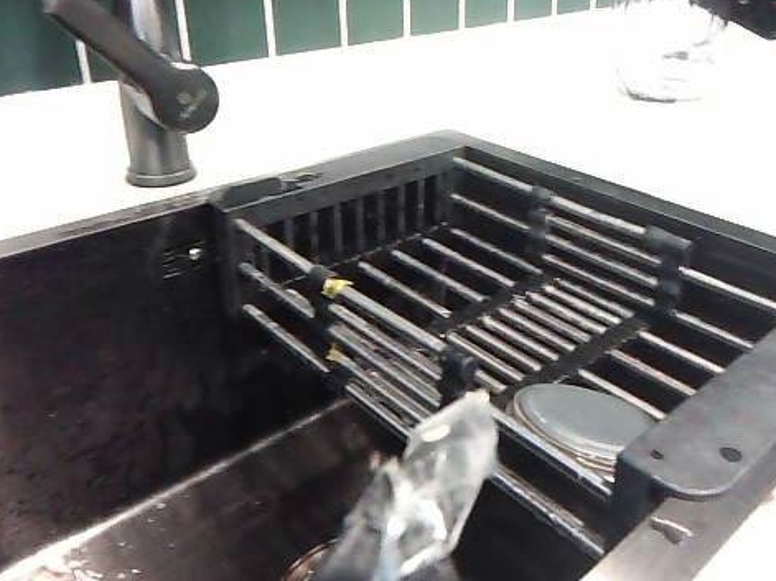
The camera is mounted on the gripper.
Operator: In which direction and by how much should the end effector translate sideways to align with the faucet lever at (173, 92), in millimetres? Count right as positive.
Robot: -170
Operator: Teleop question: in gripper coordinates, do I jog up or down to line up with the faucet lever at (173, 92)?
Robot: down
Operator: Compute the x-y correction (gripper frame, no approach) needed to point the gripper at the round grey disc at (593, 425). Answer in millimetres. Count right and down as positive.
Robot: (70, 193)
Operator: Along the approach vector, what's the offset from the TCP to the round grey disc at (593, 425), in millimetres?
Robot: 211
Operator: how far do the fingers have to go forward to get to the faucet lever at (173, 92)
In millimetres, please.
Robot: 363
